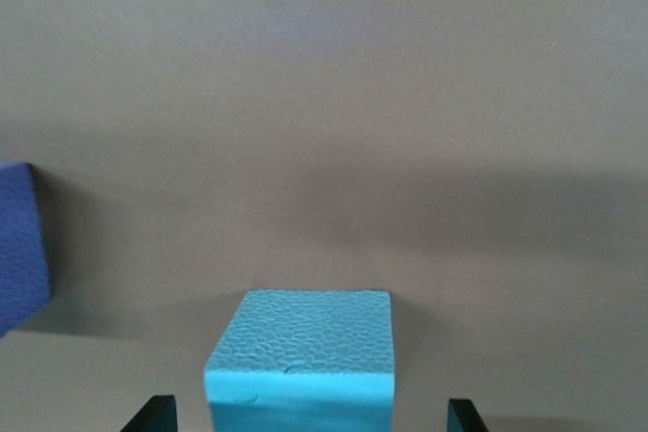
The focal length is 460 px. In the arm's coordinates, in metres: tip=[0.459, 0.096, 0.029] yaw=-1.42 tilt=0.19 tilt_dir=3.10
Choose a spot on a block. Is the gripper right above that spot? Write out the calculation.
Block: pixel (301, 412)
Where the gripper would land: (316, 408)
Offset right in the image ≈ -0.003 m
Offset up in the image ≈ 0.015 m
Image right, in the arm's axes = (cos(yaw), sin(yaw)) = (cos(-1.42), sin(-1.42)) = (0.150, -0.989)
Image up, in the arm's axes = (-sin(yaw), cos(yaw)) = (0.989, 0.150)
Move = offset right · image right + offset up · image up = -0.003 · (0.150, -0.989) + 0.015 · (0.989, 0.150) = (0.014, 0.005) m
New position = tip + move = (0.459, 0.096) + (0.014, 0.005) = (0.473, 0.101) m
Distance to move = √(0.014² + 0.005²) = 0.015 m
Lined up (within 0.02 m)? 0.015 < 0.02, so yes
